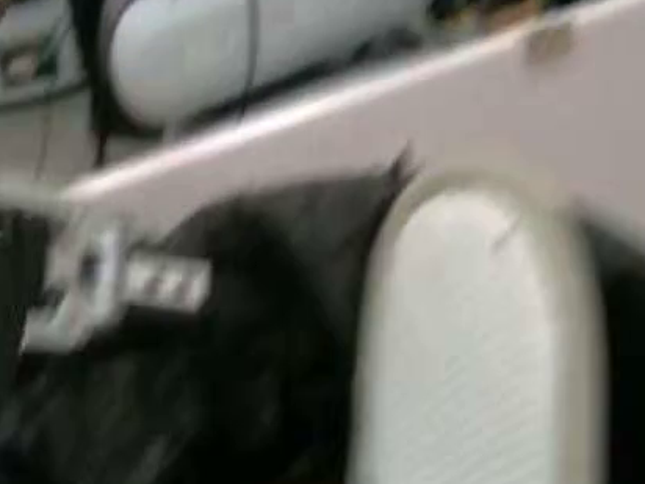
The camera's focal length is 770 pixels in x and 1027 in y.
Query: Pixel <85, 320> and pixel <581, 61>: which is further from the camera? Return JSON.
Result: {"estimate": "pixel <581, 61>"}
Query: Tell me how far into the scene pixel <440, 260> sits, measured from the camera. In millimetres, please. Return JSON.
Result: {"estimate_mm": 273}
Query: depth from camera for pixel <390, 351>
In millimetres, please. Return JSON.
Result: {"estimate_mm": 281}
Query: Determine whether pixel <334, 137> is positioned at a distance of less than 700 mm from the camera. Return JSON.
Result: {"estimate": true}
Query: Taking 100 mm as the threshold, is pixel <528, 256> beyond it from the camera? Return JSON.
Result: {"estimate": true}
